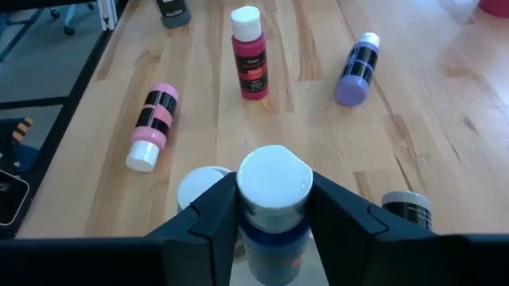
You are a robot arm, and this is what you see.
Operator: I'm wondering how far the red bottle at (250, 64) is from the pink bottle at (151, 126).
[A] 118 mm
[B] 219 mm
Robot: A
Operator: What gripper opening do I need for the purple bottle at (355, 71)?
[A] 58 mm
[B] 32 mm
Robot: B
Operator: Tell me the distance from the camera to the dark blue paint bottle at (273, 214).
[A] 378 mm
[B] 90 mm
[C] 185 mm
[D] 772 mm
Robot: B
